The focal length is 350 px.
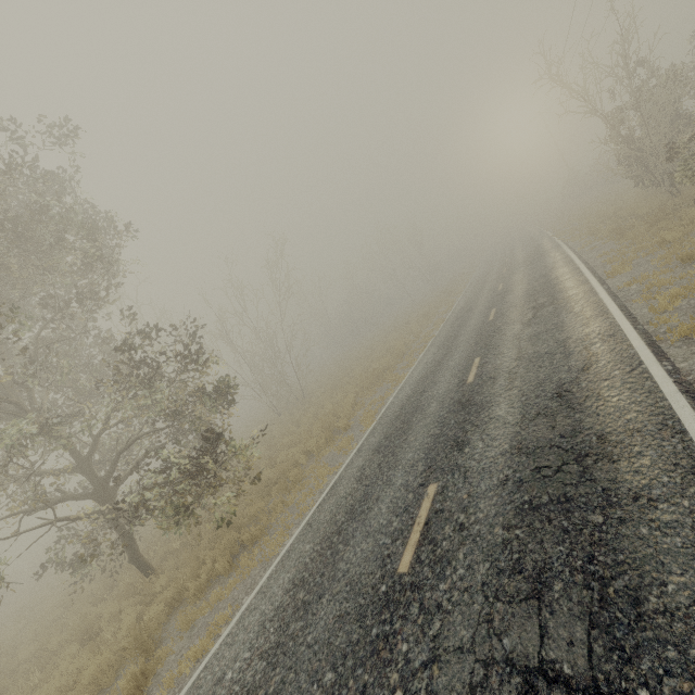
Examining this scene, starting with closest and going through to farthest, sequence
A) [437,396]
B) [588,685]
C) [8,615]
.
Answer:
[588,685] < [437,396] < [8,615]

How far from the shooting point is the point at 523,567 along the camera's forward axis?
12.5ft

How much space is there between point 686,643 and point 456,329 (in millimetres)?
14757

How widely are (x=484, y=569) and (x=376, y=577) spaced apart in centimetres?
165

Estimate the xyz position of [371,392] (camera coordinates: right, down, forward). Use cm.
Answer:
(114, 210, 1619)

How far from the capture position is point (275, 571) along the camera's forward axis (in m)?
6.92

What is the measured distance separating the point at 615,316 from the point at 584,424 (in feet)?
14.2

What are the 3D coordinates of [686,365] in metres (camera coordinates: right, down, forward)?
(5.37, 0.28, 5.50)

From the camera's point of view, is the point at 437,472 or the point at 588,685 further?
the point at 437,472

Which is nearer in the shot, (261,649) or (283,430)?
(261,649)

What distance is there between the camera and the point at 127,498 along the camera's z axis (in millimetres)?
9648

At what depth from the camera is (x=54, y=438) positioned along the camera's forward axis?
29.3 feet

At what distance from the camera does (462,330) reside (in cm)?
1577

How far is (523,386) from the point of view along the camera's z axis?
24.7 feet

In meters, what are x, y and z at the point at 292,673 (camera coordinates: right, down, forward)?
(-0.68, 4.07, 4.33)

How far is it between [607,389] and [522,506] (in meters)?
2.79

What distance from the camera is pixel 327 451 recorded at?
12305mm

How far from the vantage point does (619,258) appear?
1241cm

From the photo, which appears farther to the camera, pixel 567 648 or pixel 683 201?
pixel 683 201

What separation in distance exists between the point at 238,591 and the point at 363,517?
341 centimetres

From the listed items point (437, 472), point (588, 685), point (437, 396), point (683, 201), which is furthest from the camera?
point (683, 201)

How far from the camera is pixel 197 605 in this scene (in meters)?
7.97

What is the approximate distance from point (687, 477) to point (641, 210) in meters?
16.5
